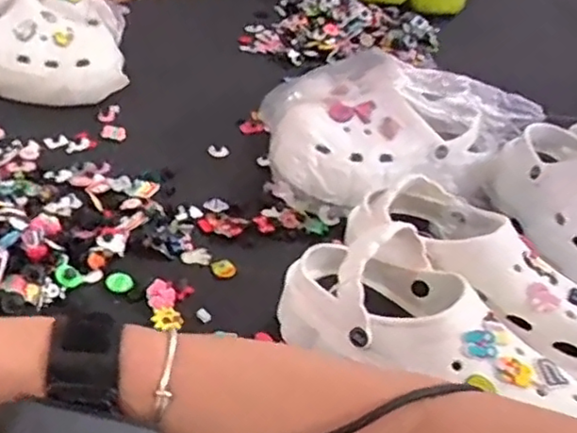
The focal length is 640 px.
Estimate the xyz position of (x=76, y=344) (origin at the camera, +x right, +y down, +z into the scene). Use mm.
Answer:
(-105, 64, 309)

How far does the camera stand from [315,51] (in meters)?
1.056

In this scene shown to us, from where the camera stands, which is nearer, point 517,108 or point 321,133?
point 321,133

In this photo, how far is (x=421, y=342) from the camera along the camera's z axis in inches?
19.04

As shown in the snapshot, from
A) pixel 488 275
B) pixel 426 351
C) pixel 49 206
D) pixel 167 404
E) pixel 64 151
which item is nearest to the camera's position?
pixel 167 404

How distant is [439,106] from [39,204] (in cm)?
45.7

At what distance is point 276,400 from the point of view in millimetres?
314

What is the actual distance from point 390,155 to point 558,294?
23.5cm

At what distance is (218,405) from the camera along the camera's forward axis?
0.310 meters

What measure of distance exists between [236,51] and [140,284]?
0.582 meters

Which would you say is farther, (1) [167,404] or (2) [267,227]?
(2) [267,227]

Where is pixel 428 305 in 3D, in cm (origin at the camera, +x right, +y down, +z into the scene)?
(11.7, 7.5, 54.9)

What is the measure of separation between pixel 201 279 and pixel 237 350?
0.299 metres

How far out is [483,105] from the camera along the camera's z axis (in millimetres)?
788

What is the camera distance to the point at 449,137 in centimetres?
76.6

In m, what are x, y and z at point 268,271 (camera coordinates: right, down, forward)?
(-0.020, 0.055, 0.634)

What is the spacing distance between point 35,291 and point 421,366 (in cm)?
34.0

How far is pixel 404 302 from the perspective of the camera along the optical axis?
55.8 centimetres

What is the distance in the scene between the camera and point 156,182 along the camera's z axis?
2.368 ft

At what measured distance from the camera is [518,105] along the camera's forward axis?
820 millimetres

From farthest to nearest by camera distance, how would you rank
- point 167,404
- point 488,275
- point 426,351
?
point 488,275, point 426,351, point 167,404

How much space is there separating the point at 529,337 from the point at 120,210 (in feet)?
1.367

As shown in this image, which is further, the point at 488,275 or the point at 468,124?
the point at 468,124
